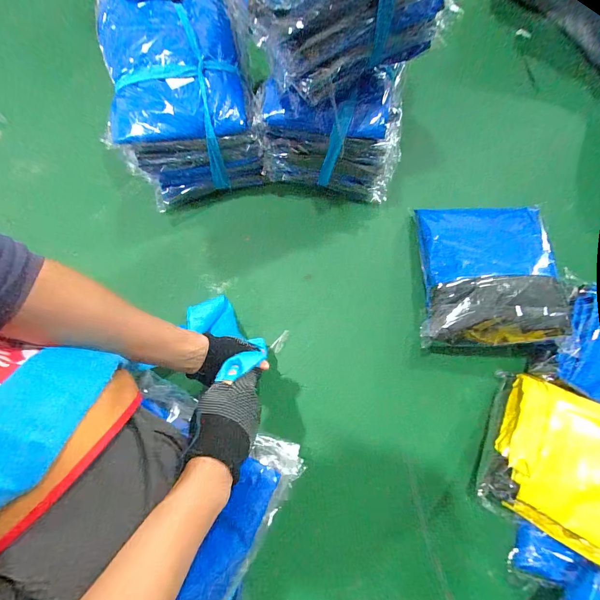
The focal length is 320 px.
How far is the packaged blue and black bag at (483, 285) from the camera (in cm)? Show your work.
Edges: (424, 287), (572, 287)
Actual span ≈ 25.0 cm
Apparent span = 572 − 424 = 148 px
Distance from the camera = focal length × actual span / apparent span = 320 × 25.0 / 148 = 54.1 cm
